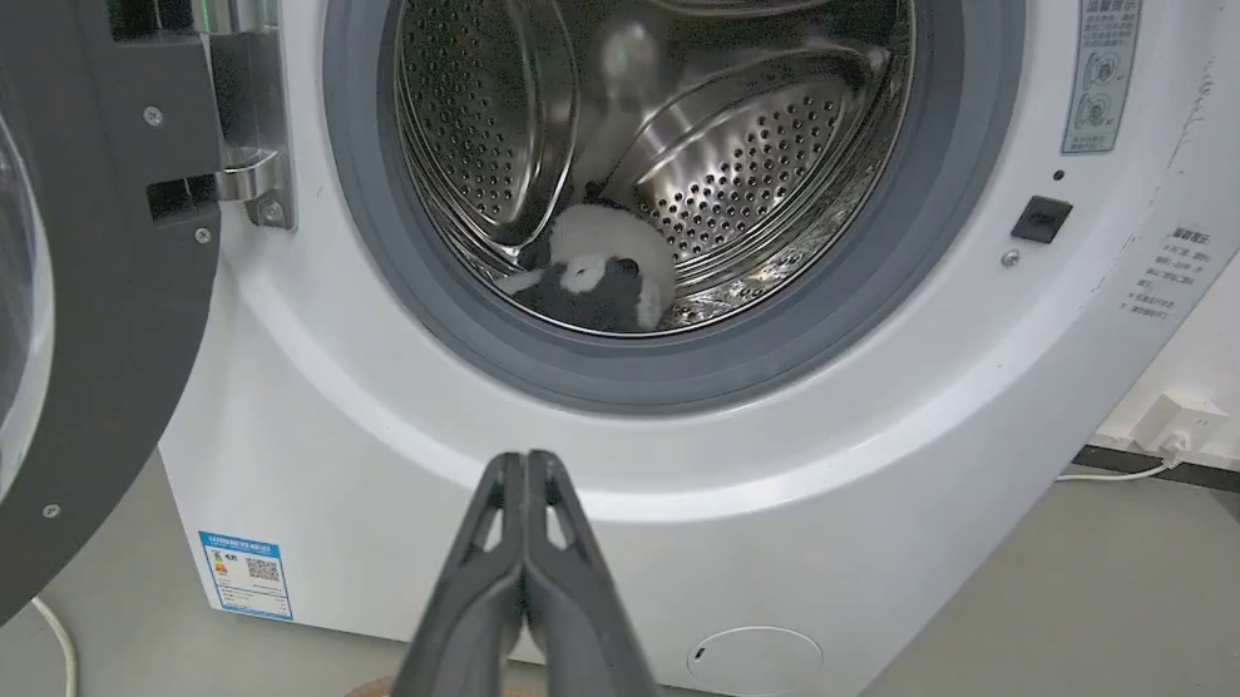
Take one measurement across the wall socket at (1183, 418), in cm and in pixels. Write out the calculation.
Actual size: about 10.2 cm
Edges: (1153, 453), (1200, 399)
Size in pixels = sqrt((1200 - 1153)^2 + (453 - 399)^2) = 72 px
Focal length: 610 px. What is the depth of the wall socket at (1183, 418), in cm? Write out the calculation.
Distance from the camera = focal length * actual size / size in pixels = 610 * 10.2 / 72 = 86.4 cm
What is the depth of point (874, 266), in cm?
33.7
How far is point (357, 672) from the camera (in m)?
0.571
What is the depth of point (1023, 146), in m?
0.289
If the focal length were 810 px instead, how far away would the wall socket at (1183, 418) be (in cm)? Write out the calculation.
Distance from the camera = focal length * actual size / size in pixels = 810 * 10.2 / 72 = 114.8 cm
